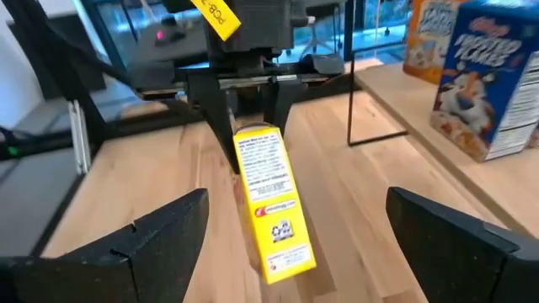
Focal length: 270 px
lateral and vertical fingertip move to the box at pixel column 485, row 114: Right 165 millimetres, up 6 millimetres
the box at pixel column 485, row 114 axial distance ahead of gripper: 126 millimetres
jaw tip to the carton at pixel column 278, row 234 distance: 114 millimetres
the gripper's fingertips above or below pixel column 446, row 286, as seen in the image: Above
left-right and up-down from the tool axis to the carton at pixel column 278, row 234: Left 8 millimetres, down 80 millimetres
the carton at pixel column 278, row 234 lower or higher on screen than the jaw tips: Lower
